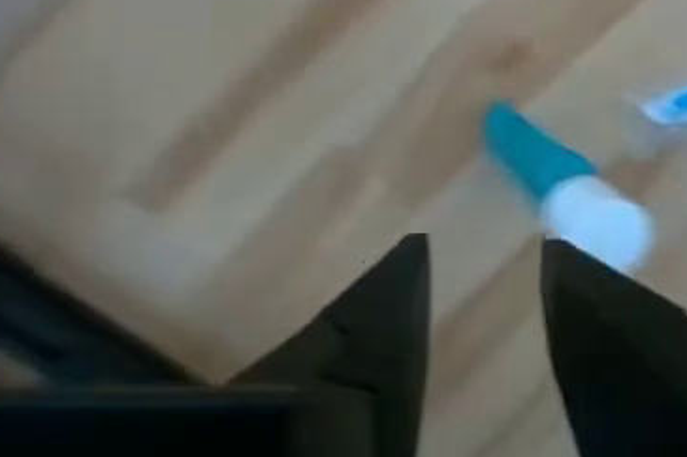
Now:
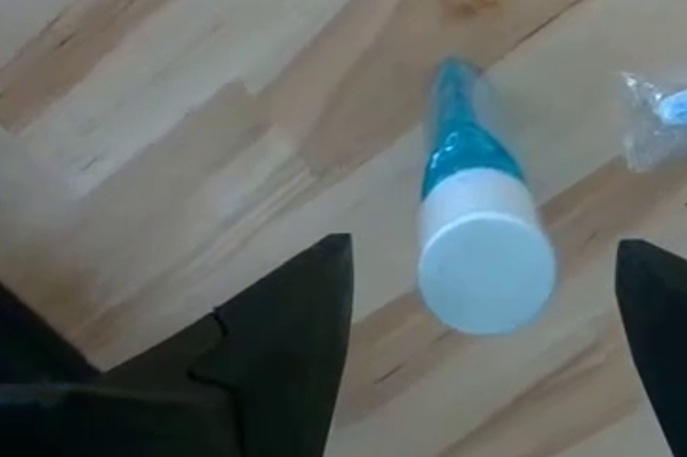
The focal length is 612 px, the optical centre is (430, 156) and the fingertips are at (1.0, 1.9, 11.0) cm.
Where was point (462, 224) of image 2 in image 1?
[589, 210]
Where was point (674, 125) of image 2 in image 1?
[663, 123]
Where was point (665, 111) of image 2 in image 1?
[654, 115]
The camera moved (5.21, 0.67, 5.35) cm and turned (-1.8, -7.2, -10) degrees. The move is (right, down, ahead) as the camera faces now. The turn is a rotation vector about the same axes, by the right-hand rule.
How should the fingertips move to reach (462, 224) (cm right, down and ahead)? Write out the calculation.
Match in image 1: (589, 210)
Lens distortion: small
Corrected for the turn = (589, 210) rotated by (1.8, 7.2, 10) degrees = (663, 227)
Parallax in x = 663 - 462 = 201 px
Pixels from centre = 663 - 430 = 233 px
Depth = (focal length * move right - pixels from centre * move ahead) / parallax = (612 * 5.21 - 233 * 5.35) / 201 = (3188.52 - 1246.55) / 201 = 1941.97 / 201 = 9.7 cm
Right of the camera = (x - centre x) * depth / focal length = (462 - 430) * 9.7 / 612 = 0.5 cm
Down from the camera = (y - centre y) * depth / focal length = (224 - 156) * 9.7 / 612 = 1.1 cm
Offset = (right, down, depth) - fingertips = (0.5, 1.1, 9.7) - (1.0, 1.9, 11.0) = (-0.5, -0.8, -1.3) cm
Would closing now pinch that exact spot? maybe
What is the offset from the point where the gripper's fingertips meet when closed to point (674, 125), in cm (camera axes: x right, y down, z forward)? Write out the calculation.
Match in image 1: (663, 123)
Lens distortion: small
Corrected for the turn = (663, 123) rotated by (1.8, 7.2, 10) degrees = (760, 152)
Parallax in x = 760 - 674 = 86 px
Pixels from centre = 760 - 430 = 330 px
Depth = (focal length * move right - pixels from centre * move ahead) / parallax = (612 * 5.21 - 330 * 5.35) / 86 = (3188.52 - 1765.5) / 86 = 1423.02 / 86 = 16.5 cm
Right of the camera = (x - centre x) * depth / focal length = (674 - 430) * 16.5 / 612 = 6.6 cm
Down from the camera = (y - centre y) * depth / focal length = (125 - 156) * 16.5 / 612 = -0.8 cm
Offset = (right, down, depth) - fingertips = (6.6, -0.8, 16.5) - (1.0, 1.9, 11.0) = (5.6, -2.7, 5.5) cm
Would closing now pinch that exact spot? no
